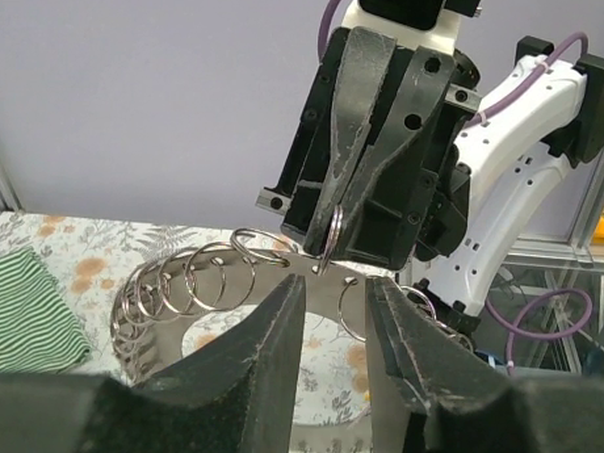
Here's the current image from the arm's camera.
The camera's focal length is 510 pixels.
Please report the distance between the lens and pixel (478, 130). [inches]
16.2 inches
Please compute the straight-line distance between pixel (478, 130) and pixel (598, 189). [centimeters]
45.4 centimeters
